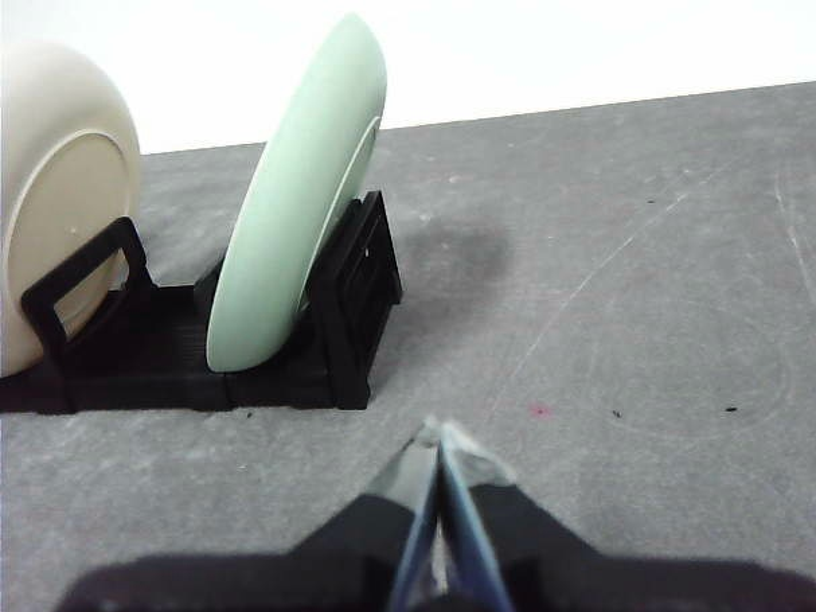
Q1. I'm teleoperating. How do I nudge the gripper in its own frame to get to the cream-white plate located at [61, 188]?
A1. Shift 8.0 inches left, 0.8 inches up and 8.5 inches forward.

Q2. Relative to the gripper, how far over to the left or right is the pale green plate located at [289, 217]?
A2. From here, 2.4 inches left.

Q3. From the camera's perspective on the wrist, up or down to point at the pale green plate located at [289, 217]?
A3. Up.

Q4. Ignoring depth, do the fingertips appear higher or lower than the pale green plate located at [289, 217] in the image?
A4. The fingertips are lower in the image.

